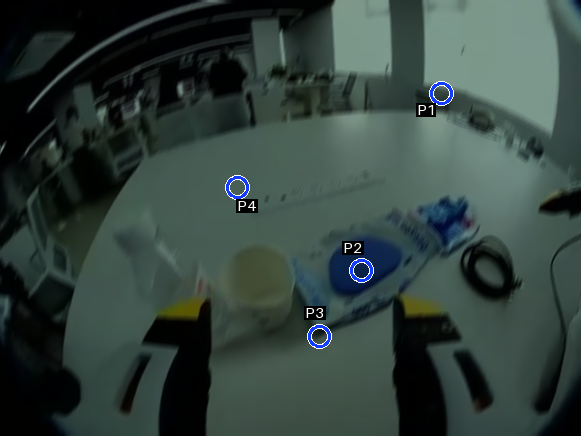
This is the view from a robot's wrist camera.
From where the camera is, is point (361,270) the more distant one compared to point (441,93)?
no
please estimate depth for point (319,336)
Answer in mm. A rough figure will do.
206 millimeters
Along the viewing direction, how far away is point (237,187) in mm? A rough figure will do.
463 millimeters
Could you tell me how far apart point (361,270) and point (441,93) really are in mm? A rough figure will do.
2639 millimeters
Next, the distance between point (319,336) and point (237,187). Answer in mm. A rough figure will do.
359 millimeters
